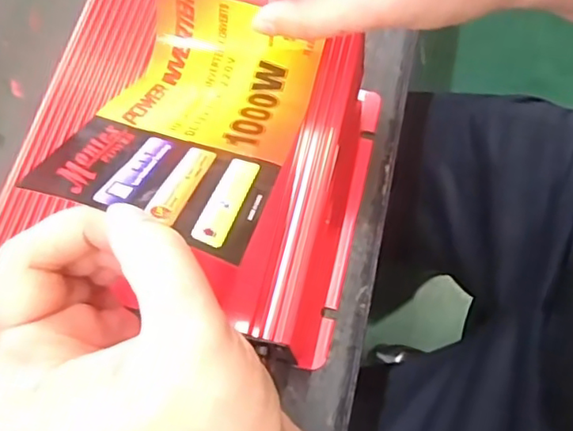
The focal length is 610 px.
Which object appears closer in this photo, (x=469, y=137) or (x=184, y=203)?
(x=184, y=203)

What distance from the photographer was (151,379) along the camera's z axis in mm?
179

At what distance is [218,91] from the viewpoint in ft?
0.951

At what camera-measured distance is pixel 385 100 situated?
14.19 inches

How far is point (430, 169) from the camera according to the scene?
589 millimetres

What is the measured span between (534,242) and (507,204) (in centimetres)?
3.9

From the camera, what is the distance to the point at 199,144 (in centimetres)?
25.3

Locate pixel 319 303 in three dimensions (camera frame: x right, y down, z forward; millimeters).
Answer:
(18, 47, 319)

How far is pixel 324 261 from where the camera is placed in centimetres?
32.5

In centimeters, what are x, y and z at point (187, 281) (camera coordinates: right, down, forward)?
(-2.9, 2.0, 18.3)

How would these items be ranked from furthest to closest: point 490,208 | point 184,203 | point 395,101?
point 490,208
point 395,101
point 184,203

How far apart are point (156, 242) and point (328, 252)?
0.495 feet

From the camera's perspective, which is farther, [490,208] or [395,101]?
[490,208]

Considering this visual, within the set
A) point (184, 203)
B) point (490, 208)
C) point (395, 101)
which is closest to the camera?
point (184, 203)

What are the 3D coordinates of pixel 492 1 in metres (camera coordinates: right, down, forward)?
(0.084, -0.086, 0.241)

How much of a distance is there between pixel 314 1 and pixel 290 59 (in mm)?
45

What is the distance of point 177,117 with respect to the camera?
27.2cm

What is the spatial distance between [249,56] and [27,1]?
19.5 centimetres

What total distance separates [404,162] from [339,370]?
34.3 centimetres

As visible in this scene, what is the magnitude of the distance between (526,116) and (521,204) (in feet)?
0.309

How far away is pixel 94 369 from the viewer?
185 millimetres

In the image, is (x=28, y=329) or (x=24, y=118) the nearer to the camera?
(x=28, y=329)

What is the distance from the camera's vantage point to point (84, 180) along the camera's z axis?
217 mm
